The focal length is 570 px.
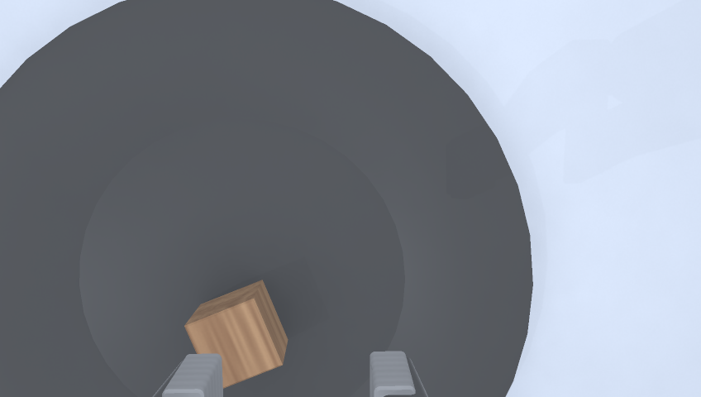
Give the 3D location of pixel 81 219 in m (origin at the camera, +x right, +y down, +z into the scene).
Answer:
(-0.113, 0.009, 0.239)

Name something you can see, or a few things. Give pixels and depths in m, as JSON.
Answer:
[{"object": "cube", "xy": [240, 332], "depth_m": 0.219}, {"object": "plate", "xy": [248, 188], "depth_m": 0.241}]

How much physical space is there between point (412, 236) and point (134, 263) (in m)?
0.119

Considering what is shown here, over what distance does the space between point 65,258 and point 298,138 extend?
110 mm

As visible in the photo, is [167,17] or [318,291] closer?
[167,17]

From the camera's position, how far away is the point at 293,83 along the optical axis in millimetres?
231

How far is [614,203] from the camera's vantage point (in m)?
0.251

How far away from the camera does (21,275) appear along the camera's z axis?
0.235 m

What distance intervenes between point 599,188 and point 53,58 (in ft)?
0.757

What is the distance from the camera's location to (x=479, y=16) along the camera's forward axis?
0.240 meters

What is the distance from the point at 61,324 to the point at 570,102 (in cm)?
23.6

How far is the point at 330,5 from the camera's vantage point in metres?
0.221

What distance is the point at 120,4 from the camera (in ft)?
0.716

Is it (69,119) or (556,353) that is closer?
(69,119)

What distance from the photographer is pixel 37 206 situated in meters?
0.233

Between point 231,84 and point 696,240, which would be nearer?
point 231,84

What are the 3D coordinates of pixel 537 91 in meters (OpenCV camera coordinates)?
(0.080, -0.046, 0.245)

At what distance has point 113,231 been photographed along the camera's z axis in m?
0.241
